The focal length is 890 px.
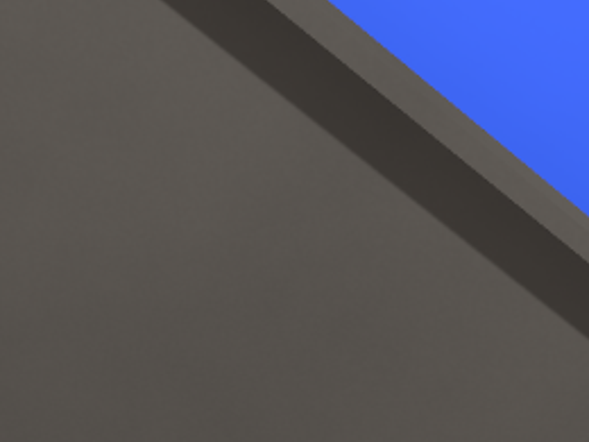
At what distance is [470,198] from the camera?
130mm

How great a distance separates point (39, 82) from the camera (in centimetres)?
13.3

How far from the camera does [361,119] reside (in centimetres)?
12.8

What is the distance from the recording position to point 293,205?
0.439ft

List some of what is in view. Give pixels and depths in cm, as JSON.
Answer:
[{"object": "tray", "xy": [137, 334], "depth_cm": 14.5}]

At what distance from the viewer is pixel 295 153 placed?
0.430ft
